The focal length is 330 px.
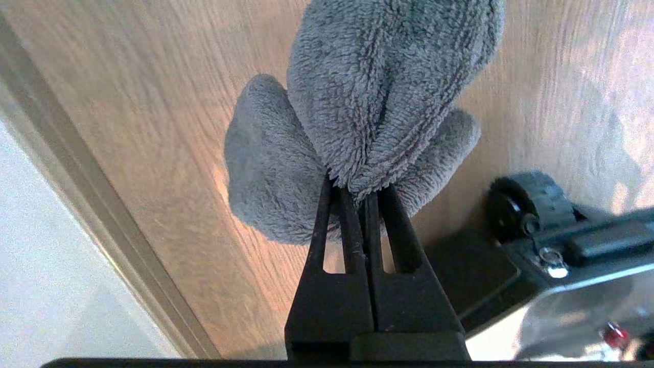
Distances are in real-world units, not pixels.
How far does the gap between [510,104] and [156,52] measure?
1.585 feet

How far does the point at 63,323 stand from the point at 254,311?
29.0cm

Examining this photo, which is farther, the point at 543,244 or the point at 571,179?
the point at 571,179

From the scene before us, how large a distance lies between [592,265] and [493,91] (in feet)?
0.841

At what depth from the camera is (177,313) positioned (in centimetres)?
54.7

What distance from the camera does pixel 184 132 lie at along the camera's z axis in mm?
438

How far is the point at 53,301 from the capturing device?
37.6cm

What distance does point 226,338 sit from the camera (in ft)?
2.061

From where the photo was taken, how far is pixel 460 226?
57.2cm

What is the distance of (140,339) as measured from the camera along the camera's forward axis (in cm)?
48.5

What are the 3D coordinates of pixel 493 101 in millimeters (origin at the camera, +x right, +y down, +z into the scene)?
(243, -127, 483)

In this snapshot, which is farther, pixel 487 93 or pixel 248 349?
pixel 248 349

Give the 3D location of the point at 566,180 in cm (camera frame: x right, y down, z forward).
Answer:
(41.3, -1.4, 57.0)

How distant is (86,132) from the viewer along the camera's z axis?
1.367 ft

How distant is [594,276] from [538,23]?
0.329 metres

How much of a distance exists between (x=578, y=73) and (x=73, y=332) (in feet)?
2.491

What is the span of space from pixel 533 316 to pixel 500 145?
268 mm

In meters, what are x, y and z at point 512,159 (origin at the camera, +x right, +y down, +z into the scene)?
(0.297, -0.047, 0.531)

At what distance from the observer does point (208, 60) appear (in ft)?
1.324

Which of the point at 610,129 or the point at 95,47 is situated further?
the point at 610,129

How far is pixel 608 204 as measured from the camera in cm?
60.7
